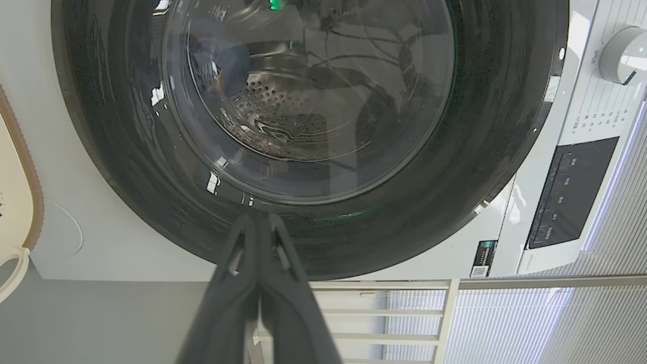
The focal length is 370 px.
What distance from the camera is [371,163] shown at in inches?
16.39

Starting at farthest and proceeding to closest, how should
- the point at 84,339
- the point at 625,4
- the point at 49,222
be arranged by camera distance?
the point at 84,339 > the point at 49,222 > the point at 625,4

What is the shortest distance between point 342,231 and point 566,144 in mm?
241

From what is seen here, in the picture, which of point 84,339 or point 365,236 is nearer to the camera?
point 365,236

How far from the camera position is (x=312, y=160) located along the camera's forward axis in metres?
0.42

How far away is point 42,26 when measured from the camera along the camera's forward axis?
1.029ft

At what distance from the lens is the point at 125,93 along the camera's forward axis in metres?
0.32

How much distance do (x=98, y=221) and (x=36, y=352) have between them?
274mm

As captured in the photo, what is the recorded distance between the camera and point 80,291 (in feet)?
2.08

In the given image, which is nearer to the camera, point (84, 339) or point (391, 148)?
point (391, 148)

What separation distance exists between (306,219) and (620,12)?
342 mm

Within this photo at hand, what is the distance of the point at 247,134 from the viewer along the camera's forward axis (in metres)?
0.41

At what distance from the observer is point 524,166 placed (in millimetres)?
411

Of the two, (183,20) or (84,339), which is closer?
(183,20)

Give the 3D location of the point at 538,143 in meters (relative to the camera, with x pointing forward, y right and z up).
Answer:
(0.398, 0.212, 0.039)

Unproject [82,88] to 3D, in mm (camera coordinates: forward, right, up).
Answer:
(315, -228, 88)

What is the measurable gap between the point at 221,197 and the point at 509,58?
30.5cm

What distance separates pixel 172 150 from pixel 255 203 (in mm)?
111

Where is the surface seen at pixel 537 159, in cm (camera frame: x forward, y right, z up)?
(40.8, 21.6, 2.4)

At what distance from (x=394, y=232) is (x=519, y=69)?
0.640 ft

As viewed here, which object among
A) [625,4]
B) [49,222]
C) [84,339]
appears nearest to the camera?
[625,4]

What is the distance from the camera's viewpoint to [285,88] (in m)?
0.39

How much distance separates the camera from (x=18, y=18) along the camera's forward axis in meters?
0.31
